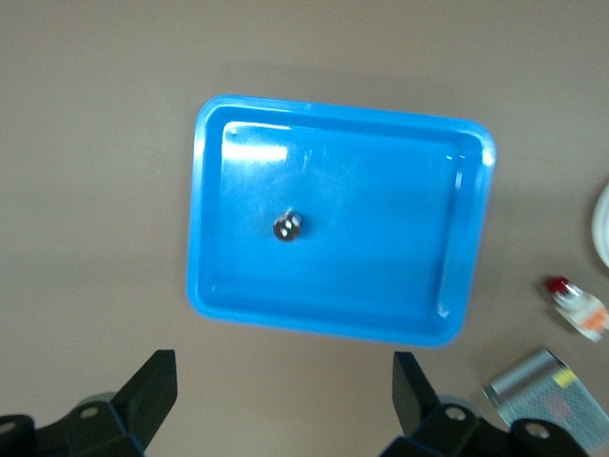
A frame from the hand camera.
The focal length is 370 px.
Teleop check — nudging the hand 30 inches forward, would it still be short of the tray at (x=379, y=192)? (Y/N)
N

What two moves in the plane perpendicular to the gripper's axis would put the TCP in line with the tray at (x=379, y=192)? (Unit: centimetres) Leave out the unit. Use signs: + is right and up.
9.6, 8.5

